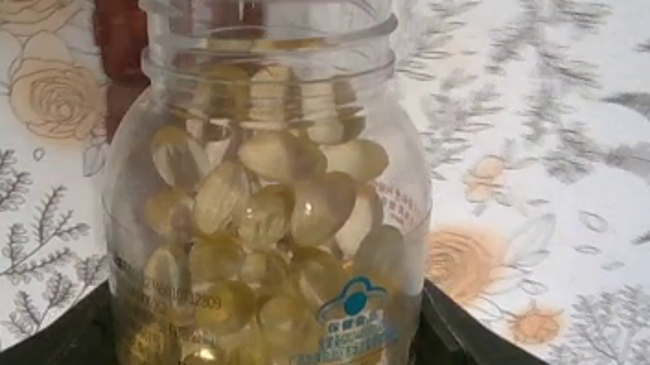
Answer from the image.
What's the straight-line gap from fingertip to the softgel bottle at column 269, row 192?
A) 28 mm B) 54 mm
B
